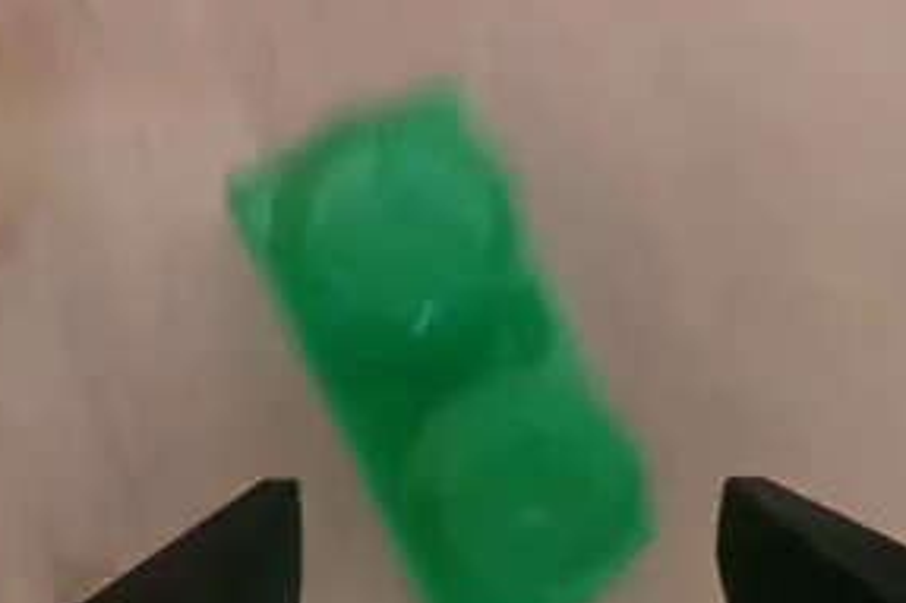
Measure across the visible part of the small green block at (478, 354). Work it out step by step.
Physical size ≈ 3.1 cm
Edge pixels: (336, 424), (560, 315)
Apparent size = √((560 − 336)² + (424 − 315)²) = 249 px
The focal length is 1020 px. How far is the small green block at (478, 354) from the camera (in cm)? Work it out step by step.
Distance from the camera = focal length × physical size ÷ apparent size = 1020 × 3.1 ÷ 249 = 12.7 cm
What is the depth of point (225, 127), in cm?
13.0
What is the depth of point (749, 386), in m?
0.133
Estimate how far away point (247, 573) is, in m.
0.082
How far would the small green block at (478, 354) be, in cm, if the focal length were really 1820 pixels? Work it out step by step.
Distance from the camera = focal length × physical size ÷ apparent size = 1820 × 3.1 ÷ 249 = 22.7 cm
